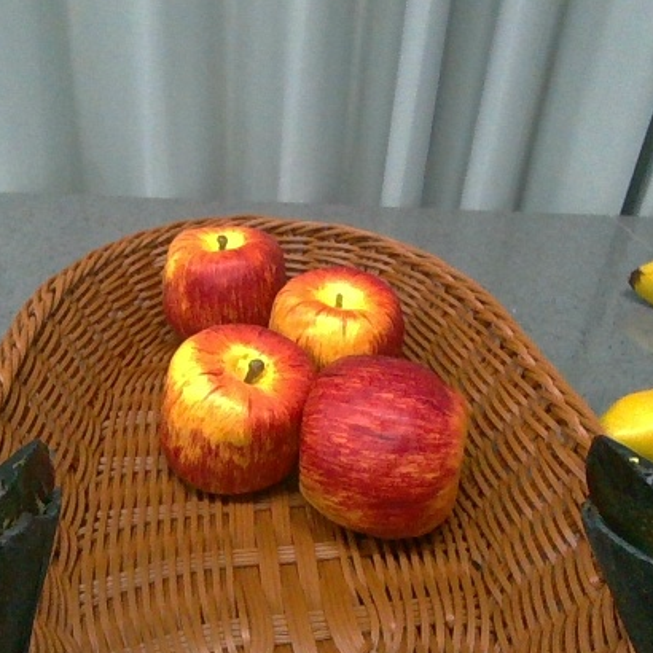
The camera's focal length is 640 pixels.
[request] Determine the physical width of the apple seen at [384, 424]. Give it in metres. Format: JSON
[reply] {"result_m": 0.059}
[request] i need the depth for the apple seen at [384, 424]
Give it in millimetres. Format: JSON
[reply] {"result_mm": 226}
